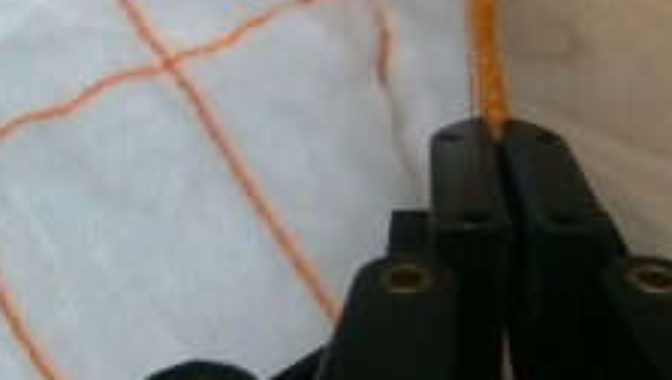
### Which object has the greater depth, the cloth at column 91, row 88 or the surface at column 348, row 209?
The cloth at column 91, row 88.

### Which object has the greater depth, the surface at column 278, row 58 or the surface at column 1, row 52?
The surface at column 1, row 52.

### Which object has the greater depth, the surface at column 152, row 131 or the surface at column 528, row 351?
The surface at column 152, row 131.

